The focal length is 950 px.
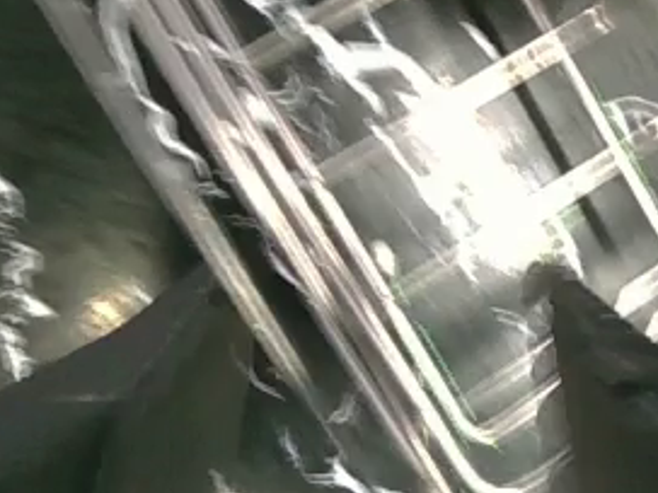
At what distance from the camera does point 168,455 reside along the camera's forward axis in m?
0.100

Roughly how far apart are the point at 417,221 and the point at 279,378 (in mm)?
52

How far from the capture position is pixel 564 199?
23.9 cm

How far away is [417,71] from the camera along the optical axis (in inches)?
9.12

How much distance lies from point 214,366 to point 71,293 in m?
0.120

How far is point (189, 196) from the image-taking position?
0.231 metres

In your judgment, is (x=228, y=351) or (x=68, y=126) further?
(x=68, y=126)

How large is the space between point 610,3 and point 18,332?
6.58 inches

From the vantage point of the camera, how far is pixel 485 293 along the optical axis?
0.241 metres

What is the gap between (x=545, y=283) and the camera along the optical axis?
0.242 metres

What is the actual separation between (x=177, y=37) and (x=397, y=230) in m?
0.071

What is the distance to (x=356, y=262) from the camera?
23.7cm

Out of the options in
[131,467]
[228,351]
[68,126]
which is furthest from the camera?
[68,126]

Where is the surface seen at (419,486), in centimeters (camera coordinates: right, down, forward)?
(2.4, 6.1, 24.6)

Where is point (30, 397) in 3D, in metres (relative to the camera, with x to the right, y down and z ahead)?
(-0.028, 0.014, 0.093)

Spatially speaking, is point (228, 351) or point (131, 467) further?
point (228, 351)

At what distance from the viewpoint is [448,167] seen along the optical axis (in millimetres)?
236

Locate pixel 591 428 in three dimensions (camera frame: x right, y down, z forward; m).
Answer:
(0.028, 0.019, 0.100)

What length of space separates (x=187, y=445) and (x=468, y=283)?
14.1cm

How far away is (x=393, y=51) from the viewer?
23.0cm

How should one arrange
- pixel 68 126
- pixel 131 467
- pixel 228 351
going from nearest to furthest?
pixel 131 467 → pixel 228 351 → pixel 68 126

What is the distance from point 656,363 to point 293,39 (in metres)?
0.150
